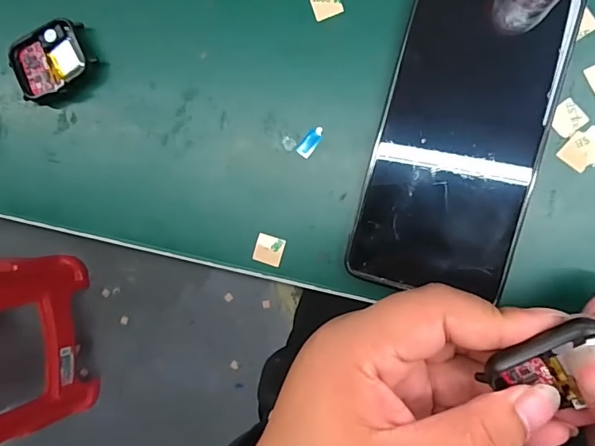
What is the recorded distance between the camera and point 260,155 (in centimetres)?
25.0

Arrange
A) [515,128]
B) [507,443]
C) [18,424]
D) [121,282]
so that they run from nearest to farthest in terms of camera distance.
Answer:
[507,443]
[515,128]
[18,424]
[121,282]

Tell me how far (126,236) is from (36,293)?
77.8 cm

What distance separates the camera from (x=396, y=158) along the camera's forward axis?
8.91 inches

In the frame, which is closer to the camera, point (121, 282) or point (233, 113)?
point (233, 113)

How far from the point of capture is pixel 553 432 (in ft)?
0.57

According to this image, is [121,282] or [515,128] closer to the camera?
[515,128]

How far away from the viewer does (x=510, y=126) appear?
0.735ft

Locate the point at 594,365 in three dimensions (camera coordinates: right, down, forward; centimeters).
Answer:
(10.0, 4.8, 15.4)

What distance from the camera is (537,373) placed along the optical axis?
0.17m

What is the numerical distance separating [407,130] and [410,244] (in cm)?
5.7

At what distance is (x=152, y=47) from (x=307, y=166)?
0.11 meters

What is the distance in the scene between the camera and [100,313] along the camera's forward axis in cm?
101.4

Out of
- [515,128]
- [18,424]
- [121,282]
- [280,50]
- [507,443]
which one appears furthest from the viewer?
[121,282]

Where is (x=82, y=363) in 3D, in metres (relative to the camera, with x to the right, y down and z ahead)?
(-0.474, 0.308, 1.008)

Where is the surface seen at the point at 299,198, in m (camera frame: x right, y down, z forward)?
(0.001, -0.014, 0.247)

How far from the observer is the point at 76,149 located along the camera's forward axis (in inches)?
10.35

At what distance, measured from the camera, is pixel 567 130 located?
0.744ft

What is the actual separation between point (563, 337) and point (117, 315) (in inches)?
40.04

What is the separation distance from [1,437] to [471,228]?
0.94m

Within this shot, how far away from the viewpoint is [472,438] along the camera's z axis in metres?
0.15

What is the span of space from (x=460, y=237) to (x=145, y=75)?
19.2 centimetres
